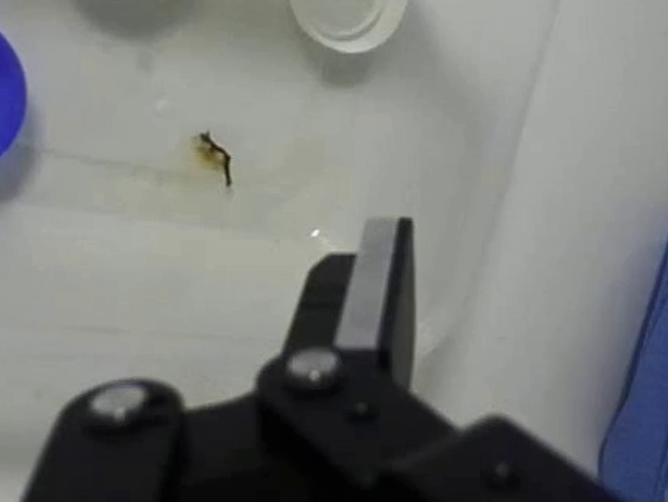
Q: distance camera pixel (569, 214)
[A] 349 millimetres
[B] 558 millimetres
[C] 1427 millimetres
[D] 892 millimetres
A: [A]
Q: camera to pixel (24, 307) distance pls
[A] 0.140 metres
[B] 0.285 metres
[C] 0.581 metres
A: [B]
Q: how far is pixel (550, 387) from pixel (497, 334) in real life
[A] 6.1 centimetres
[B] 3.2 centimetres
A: [B]
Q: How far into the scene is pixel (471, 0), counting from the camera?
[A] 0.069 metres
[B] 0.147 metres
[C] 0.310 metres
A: [C]
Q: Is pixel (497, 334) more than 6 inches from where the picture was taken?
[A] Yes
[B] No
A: [A]
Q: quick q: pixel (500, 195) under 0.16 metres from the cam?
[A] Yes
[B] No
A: [B]
